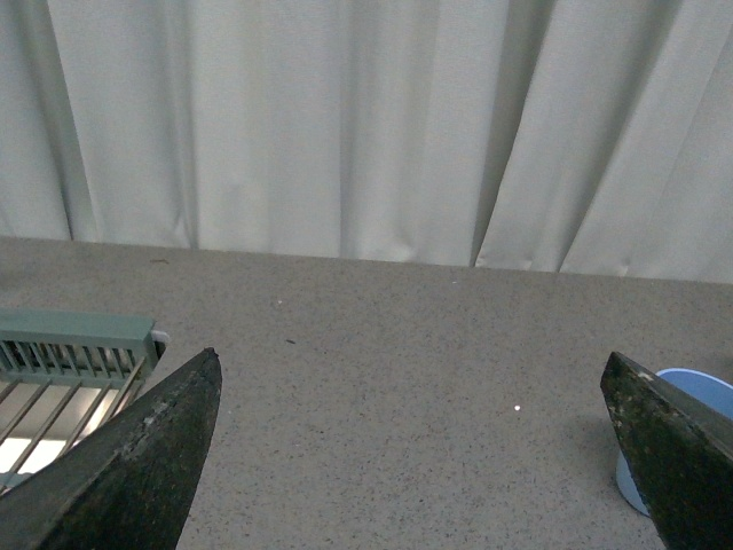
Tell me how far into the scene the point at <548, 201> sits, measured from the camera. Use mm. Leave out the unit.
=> 603
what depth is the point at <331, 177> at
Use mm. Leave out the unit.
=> 588
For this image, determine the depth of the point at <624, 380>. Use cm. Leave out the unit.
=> 9.1
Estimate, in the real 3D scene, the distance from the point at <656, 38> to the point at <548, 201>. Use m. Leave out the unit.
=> 0.207
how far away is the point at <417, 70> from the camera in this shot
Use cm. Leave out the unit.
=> 51.8
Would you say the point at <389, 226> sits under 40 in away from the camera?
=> Yep
